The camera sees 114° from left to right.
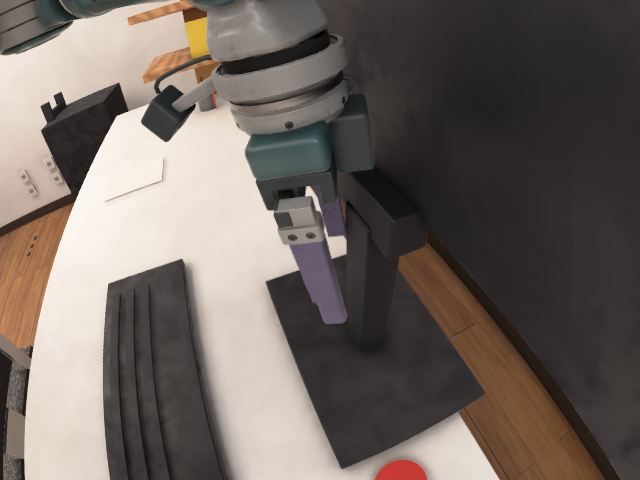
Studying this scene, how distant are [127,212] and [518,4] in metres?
0.825

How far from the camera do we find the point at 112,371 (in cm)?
37.7

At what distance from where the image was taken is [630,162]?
70 mm

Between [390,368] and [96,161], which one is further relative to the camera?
[96,161]

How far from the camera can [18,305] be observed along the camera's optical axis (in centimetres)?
143.1

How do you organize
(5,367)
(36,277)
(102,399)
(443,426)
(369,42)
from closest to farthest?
(369,42), (443,426), (102,399), (5,367), (36,277)

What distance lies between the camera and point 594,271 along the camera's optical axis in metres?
0.097

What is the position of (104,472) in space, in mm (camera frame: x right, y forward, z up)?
(-289, 284, -312)

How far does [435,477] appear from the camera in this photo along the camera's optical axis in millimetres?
283

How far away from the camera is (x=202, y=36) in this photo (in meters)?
0.912

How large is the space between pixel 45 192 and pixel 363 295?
9.863 ft

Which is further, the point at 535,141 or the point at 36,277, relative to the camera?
the point at 36,277

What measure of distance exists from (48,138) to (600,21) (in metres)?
2.127

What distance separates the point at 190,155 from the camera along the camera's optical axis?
875 millimetres

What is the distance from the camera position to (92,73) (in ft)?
5.610

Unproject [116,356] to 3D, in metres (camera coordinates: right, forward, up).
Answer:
(-0.305, 0.395, -0.175)

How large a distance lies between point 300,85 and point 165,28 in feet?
7.917

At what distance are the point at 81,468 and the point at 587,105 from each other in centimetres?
59.9

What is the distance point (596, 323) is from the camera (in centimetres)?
9.9

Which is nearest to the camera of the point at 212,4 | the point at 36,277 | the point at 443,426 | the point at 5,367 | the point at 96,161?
the point at 212,4

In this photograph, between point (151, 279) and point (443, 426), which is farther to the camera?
point (151, 279)

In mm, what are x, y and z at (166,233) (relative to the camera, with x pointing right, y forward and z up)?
(-322, 626, 14)

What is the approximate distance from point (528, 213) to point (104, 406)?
51.5 cm
